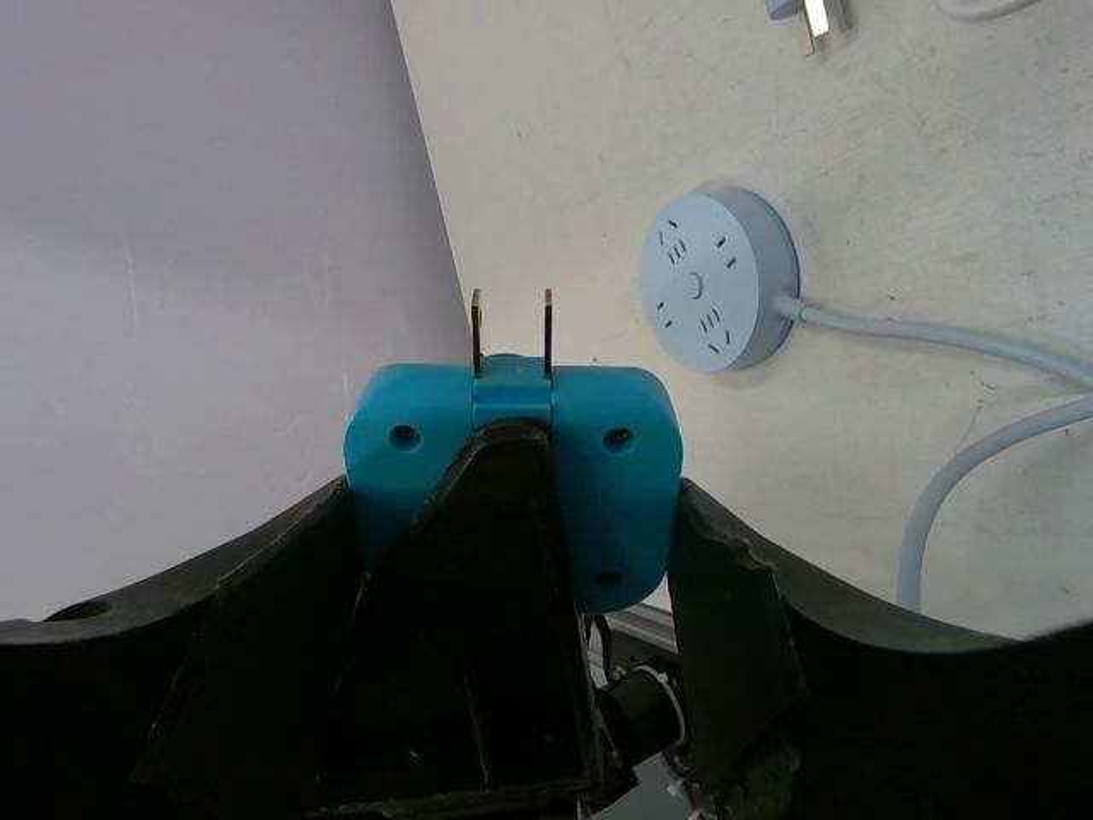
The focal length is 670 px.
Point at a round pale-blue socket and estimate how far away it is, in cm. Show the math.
Position in the image: (716, 281)
Opposite edges: (720, 187), (720, 371)
Size in the image = 371 - 187 = 184 px
True size ≈ 9.9 cm
Distance from the camera = focal length × true size / size in the image = 670 × 9.9 / 184 = 36.0 cm
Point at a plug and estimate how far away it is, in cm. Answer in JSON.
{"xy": [605, 445], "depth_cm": 13.0}
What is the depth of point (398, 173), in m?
0.788
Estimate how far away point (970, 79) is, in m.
0.254
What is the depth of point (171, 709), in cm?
7.0
